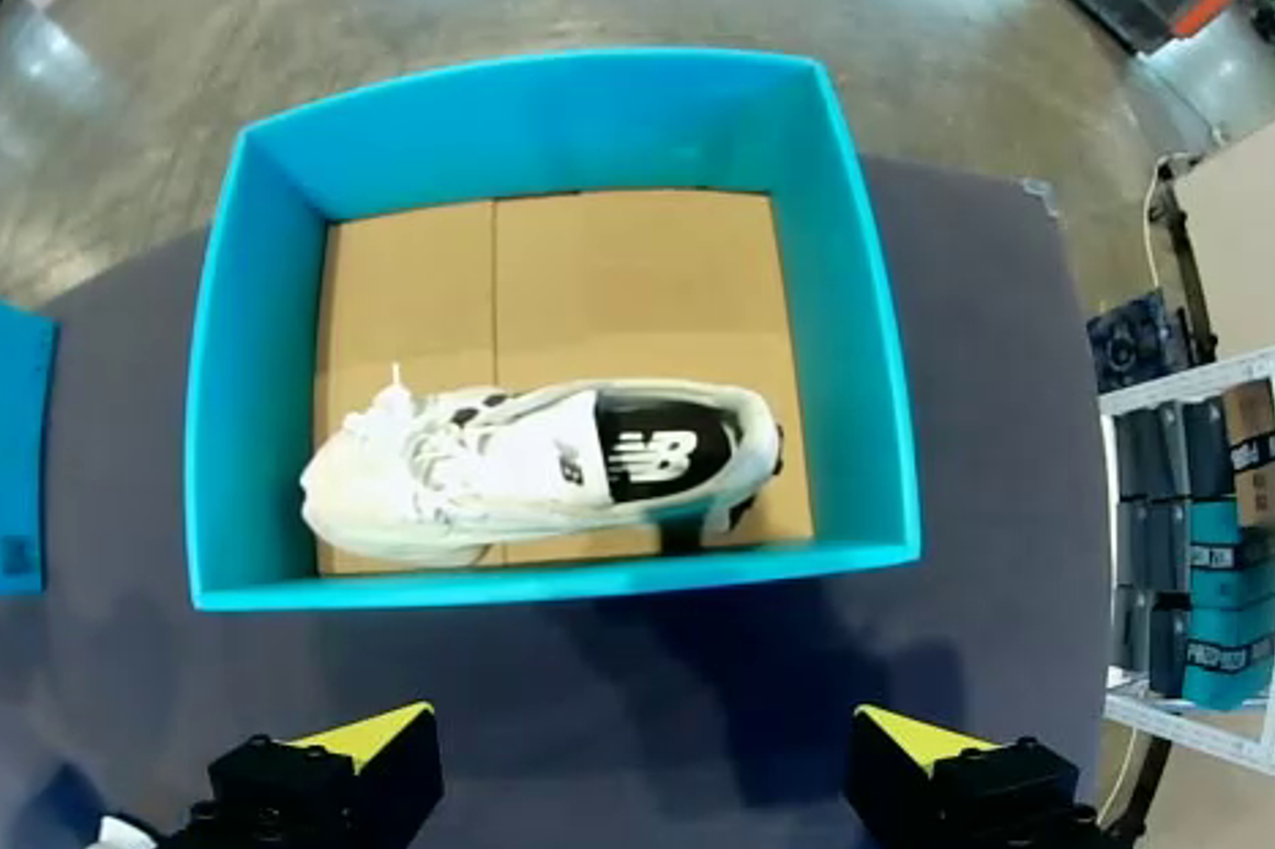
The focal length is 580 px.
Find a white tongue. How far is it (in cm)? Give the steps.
Pixel: (544, 457)
Edges: (535, 411), (547, 500)
Span in the image = √((547 − 535)² + (500 − 411)²) = 90 px
Actual span ≈ 4.4 cm
Depth = focal length × actual span / span in the image = 580 × 4.4 / 90 = 28.4 cm
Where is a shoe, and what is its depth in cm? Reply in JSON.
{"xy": [435, 479], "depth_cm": 28.7}
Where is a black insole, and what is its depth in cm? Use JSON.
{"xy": [667, 449], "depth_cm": 33.4}
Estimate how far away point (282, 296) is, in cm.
32.0
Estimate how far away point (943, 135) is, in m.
1.281
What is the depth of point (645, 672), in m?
0.382
